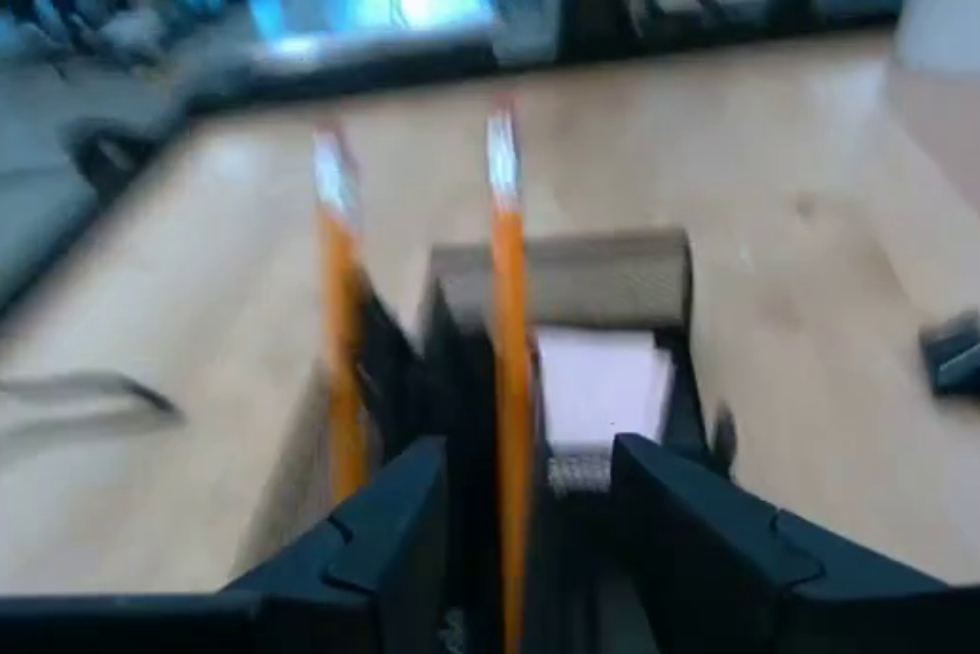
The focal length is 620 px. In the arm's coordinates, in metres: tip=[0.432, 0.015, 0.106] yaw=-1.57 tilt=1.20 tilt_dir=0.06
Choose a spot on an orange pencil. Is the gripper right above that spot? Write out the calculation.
Orange pencil: at (520, 505)
Going straight down, the gripper lands at: (537, 546)
Error right in the picture ≈ -0.003 m
Error up in the picture ≈ 0.007 m
Picture right, in the arm's axes = (cos(yaw), sin(yaw)) = (cos(-1.57), sin(-1.57)) = (0.001, -1.000)
Picture up, in the arm's axes = (-sin(yaw), cos(yaw)) = (1.000, 0.001)
Move = error right × picture right + error up × picture up = -0.003 × (0.001, -1.000) + 0.007 × (1.000, 0.001) = (0.007, 0.003) m
New position = tip + move = (0.432, 0.015) + (0.007, 0.003) = (0.439, 0.018) m
Distance to move = √(0.007² + 0.003²) = 0.008 m
Lined up (within 0.02 m)? 0.008 < 0.02, so yes
